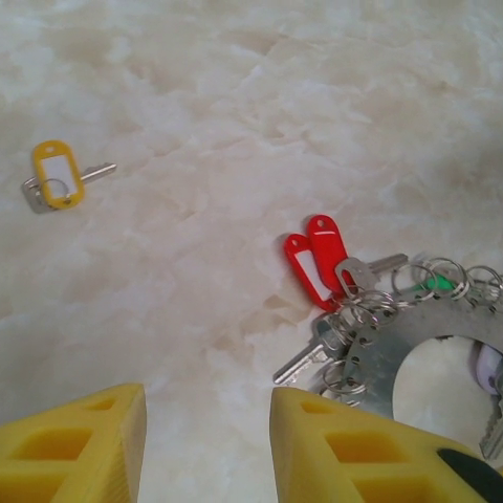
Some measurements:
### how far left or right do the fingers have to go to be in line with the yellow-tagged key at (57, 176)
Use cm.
The horizontal offset in the image from the tool tip to the yellow-tagged key at (57, 176) is 8.6 cm to the left.

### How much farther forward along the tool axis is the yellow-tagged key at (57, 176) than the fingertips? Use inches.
Along the gripper's pointing direction, the yellow-tagged key at (57, 176) lies ahead of the fingertips by 6.3 in.

